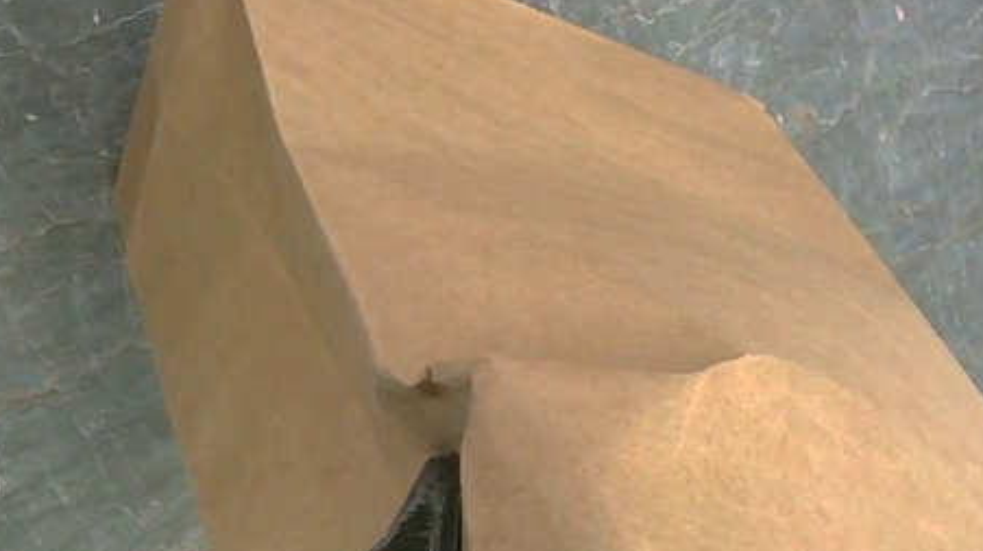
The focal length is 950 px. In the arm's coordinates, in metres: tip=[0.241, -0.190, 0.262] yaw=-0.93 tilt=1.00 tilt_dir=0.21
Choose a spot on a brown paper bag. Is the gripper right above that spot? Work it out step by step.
Brown paper bag: at (495, 249)
Where the gripper would land: (115, 404)
Error right in the picture ≈ 0.030 m
Error up in the picture ≈ 0.041 m
Picture right, in the arm's axes = (cos(yaw), sin(yaw)) = (cos(-0.93), sin(-0.93)) = (0.598, -0.802)
Picture up, in the arm's axes = (-sin(yaw), cos(yaw)) = (0.802, 0.598)
Move = error right × picture right + error up × picture up = 0.030 × (0.598, -0.802) + 0.041 × (0.802, 0.598) = (0.051, 0.000) m
Target = tip + move = (0.241, -0.190) + (0.051, 0.000) = (0.292, -0.190) m
Distance to move = √(0.051² + 0.000²) = 0.051 m
Lined up (within 0.02 m)? 0.051 ≥ 0.02, so no
